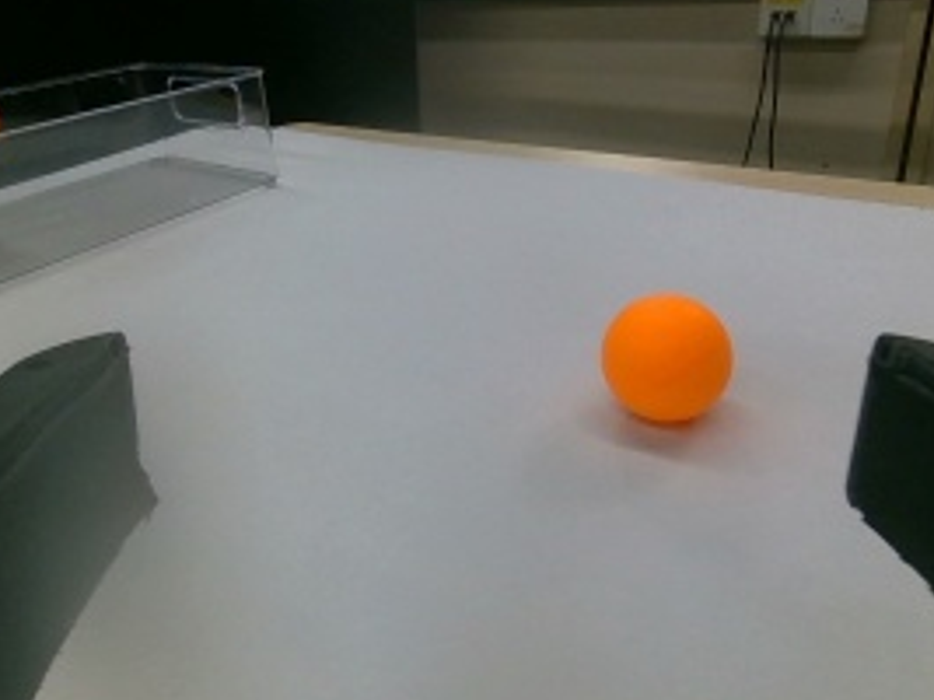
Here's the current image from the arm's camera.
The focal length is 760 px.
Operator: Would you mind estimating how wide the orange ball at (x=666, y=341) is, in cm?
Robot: 3.7 cm or so.
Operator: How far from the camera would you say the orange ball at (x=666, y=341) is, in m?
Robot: I'd say 0.223 m.
